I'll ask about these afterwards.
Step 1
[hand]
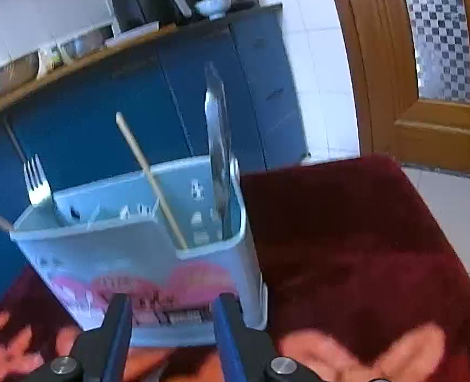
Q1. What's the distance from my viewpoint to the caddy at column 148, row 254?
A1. 22.3 centimeters.

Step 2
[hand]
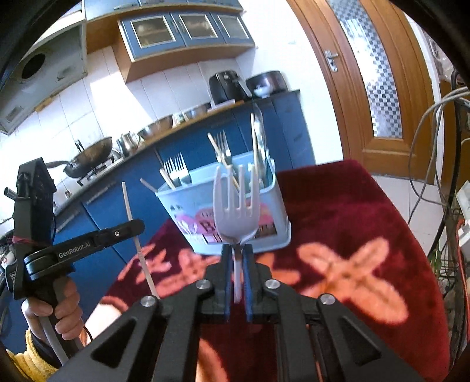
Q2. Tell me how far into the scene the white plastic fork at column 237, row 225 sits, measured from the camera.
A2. 12.4 centimeters.

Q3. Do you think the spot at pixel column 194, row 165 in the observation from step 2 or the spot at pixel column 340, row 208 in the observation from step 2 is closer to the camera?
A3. The spot at pixel column 340, row 208 in the observation from step 2.

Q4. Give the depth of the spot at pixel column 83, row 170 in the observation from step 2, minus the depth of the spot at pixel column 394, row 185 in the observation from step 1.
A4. 21.4 centimeters.

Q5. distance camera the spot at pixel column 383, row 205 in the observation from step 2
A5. 24.3 centimeters.

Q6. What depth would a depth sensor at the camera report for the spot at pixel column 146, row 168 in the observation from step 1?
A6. 25.8 centimeters.

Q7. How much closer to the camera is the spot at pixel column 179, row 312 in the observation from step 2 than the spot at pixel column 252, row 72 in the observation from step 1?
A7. 122.8 centimeters.

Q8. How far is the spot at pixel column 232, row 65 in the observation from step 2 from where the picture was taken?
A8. 140.1 centimeters.

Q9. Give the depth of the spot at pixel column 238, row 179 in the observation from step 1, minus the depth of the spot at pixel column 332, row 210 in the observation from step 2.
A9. -4.9 centimeters.

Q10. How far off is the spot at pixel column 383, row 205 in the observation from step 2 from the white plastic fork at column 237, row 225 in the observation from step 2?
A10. 29.0 centimeters.

